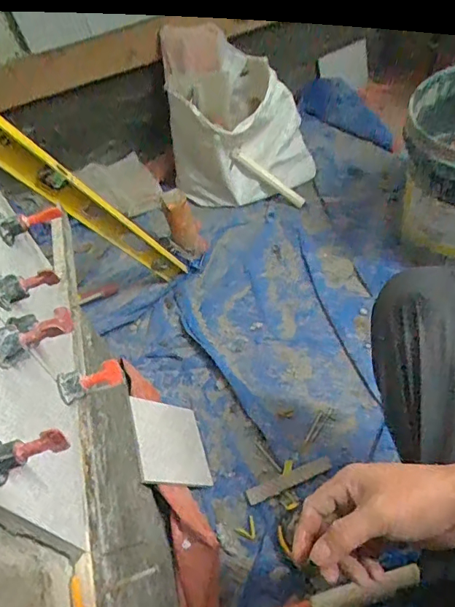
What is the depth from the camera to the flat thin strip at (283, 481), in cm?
78.8
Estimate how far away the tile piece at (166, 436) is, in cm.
80.4
